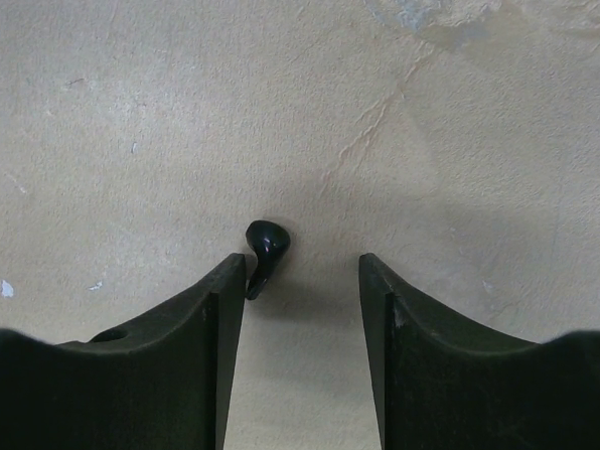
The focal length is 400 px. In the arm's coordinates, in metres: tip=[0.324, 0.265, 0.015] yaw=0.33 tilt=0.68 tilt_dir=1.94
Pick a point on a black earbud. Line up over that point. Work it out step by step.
Black earbud: at (269, 240)
Where the gripper would land: (302, 260)
Error right in the picture ≈ -0.012 m
Error up in the picture ≈ 0.009 m
Picture right, in the arm's axes = (cos(yaw), sin(yaw)) = (cos(0.33), sin(0.33)) = (0.946, 0.324)
Picture up, in the arm's axes = (-sin(yaw), cos(yaw)) = (-0.324, 0.946)
Move = error right × picture right + error up × picture up = -0.012 × (0.946, 0.324) + 0.009 × (-0.324, 0.946) = (-0.014, 0.005) m
New position = tip + move = (0.324, 0.265) + (-0.014, 0.005) = (0.310, 0.270) m
Length of the move = √((-0.014)² + 0.005²) = 0.015 m
Lined up to begin with (within 0.02 m)? 0.015 < 0.02, so yes
